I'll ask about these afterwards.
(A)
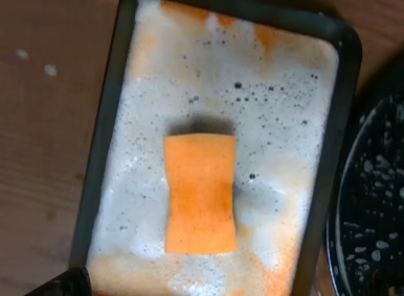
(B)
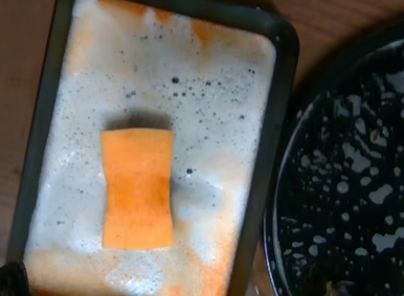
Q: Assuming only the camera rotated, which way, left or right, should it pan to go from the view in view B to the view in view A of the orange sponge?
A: left
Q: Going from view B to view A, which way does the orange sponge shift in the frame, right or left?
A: right
